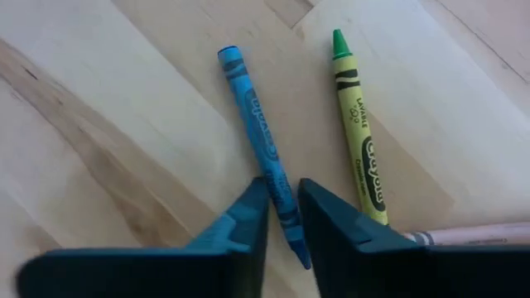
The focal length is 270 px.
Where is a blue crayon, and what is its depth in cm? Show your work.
Position in the image: (230, 57)
Edges: (226, 47), (309, 268)
Span in pixels = √((309 − 226)² + (268 − 47)²) = 236 px
Real span ≈ 8.8 cm
Depth = focal length × real span ÷ span in pixels = 270 × 8.8 ÷ 236 = 10.1 cm
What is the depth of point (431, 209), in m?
0.104
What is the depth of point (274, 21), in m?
0.099
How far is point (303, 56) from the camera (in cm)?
9.9
